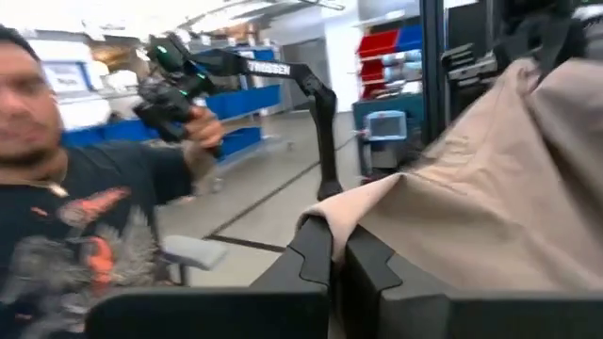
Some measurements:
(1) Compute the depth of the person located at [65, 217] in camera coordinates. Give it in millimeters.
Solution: 484 millimeters
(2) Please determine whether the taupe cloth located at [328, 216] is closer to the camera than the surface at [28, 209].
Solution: yes
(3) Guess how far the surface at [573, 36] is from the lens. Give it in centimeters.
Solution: 28.0 centimeters
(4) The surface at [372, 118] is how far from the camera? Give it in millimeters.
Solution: 2614 millimeters
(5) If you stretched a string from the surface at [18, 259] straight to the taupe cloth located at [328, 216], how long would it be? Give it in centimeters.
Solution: 54.9 centimeters
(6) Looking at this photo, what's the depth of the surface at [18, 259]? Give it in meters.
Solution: 0.433 meters
